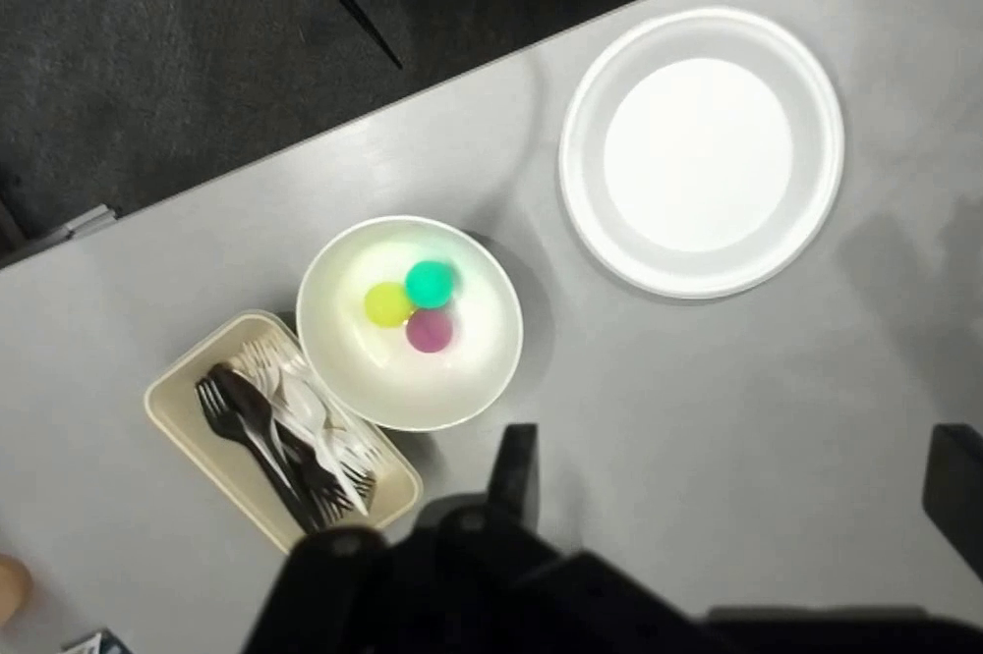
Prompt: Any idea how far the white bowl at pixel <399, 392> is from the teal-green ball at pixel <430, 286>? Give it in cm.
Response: A string stretched from the white bowl at pixel <399, 392> to the teal-green ball at pixel <430, 286> would measure 9.7 centimetres.

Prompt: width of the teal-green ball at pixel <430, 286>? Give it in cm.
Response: The real-world width of the teal-green ball at pixel <430, 286> is close to 4.0 centimetres.

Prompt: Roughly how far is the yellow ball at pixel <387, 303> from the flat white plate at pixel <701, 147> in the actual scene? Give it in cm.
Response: The actual distance between the yellow ball at pixel <387, 303> and the flat white plate at pixel <701, 147> is close to 28.6 centimetres.

